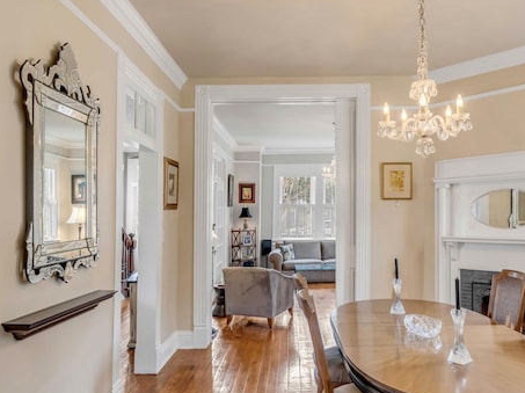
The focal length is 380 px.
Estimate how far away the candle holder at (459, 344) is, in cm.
158.2
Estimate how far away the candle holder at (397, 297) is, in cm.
247.1
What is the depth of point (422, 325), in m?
1.951
